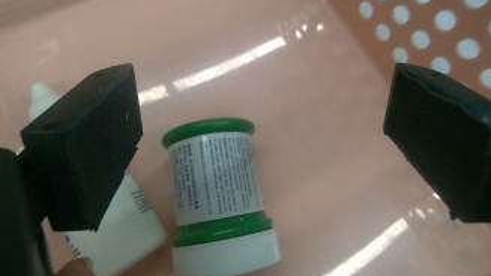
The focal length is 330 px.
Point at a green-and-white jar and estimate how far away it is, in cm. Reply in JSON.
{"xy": [216, 185], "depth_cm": 11.3}
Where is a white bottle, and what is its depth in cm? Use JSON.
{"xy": [119, 239], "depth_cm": 11.2}
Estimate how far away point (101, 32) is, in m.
0.165
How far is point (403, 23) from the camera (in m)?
0.154
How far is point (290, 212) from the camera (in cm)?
15.1
